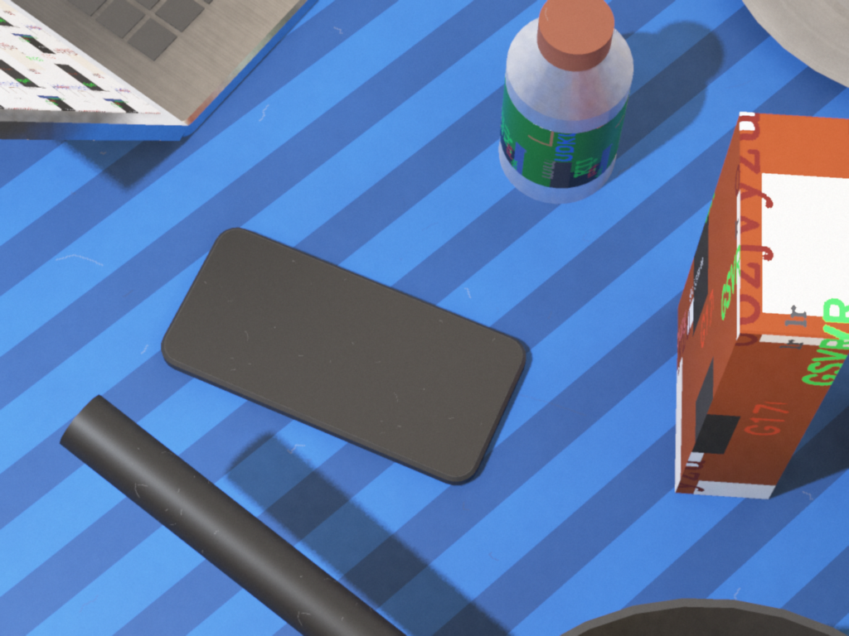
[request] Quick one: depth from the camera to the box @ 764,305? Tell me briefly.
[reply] It's 64.0 cm away.
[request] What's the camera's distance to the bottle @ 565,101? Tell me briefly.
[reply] The depth is 77.2 cm.
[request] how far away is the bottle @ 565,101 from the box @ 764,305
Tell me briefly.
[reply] Looks like 16.6 cm.
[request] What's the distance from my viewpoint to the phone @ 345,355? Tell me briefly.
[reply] 80.6 cm, roughly.
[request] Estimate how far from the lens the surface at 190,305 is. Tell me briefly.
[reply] Close to 81.5 cm.
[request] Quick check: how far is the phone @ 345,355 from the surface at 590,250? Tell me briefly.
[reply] Best guess: 11.9 cm.
